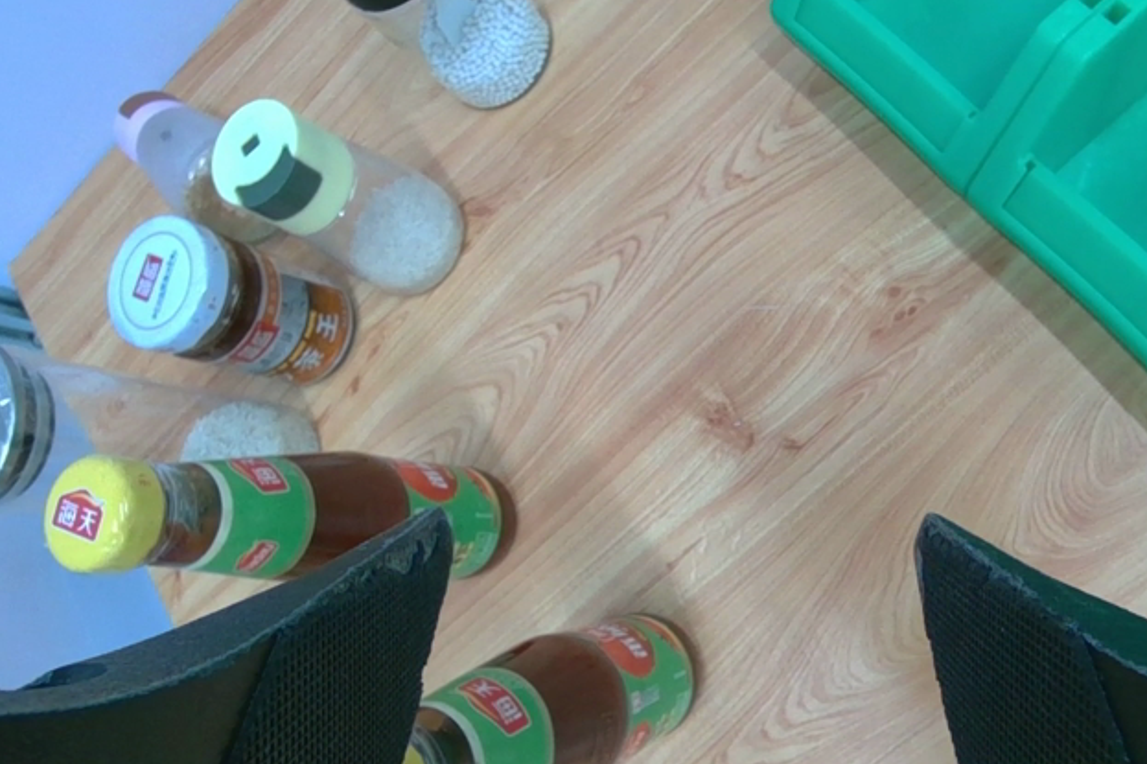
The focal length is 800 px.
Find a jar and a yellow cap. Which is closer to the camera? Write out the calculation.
Jar: at (359, 205), depth: about 34.5 cm
Yellow cap: at (104, 512), depth: about 21.2 cm
Comparison: 21.2 < 34.5
Closer to the camera: yellow cap
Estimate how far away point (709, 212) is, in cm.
37.1
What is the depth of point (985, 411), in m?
0.321
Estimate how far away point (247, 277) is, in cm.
36.6
